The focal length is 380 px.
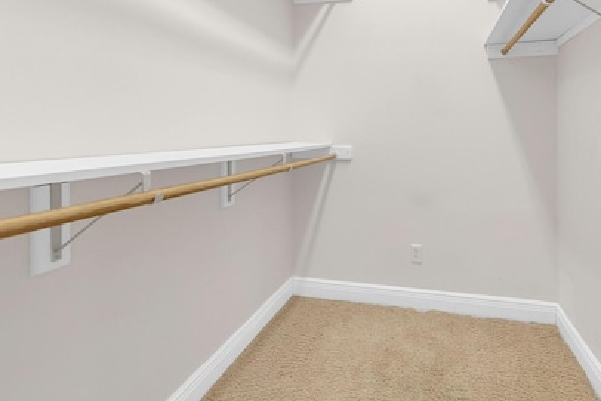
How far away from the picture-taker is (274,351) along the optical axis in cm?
184

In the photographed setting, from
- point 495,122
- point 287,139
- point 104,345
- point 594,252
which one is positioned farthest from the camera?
point 287,139

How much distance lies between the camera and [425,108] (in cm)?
198

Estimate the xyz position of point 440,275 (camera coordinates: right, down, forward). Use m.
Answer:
(0.79, 0.42, 2.09)

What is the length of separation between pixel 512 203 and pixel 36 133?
1954mm

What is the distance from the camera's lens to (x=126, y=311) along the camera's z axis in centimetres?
122

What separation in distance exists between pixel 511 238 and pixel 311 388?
1.23m

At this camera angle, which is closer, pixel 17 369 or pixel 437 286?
pixel 17 369

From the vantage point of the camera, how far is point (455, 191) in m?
1.99

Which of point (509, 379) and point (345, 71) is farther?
point (345, 71)

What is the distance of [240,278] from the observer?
72.1 inches

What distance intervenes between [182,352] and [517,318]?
5.30ft

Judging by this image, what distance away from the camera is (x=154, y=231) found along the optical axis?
1.29 m

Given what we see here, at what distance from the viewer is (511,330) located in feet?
6.08

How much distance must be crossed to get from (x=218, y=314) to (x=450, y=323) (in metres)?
1.16

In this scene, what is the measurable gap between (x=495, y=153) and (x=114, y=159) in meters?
1.72

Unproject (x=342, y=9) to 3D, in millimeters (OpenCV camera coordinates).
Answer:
(247, -1098, 2061)

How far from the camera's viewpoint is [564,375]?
150 centimetres

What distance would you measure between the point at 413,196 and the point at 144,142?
1410 millimetres

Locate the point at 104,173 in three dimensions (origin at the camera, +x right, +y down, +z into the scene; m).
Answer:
(-0.37, -0.06, 0.81)

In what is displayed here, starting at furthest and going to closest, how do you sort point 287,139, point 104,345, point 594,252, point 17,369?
point 287,139
point 594,252
point 104,345
point 17,369

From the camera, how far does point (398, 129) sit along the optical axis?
2053 millimetres

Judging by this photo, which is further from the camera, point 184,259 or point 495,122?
point 495,122
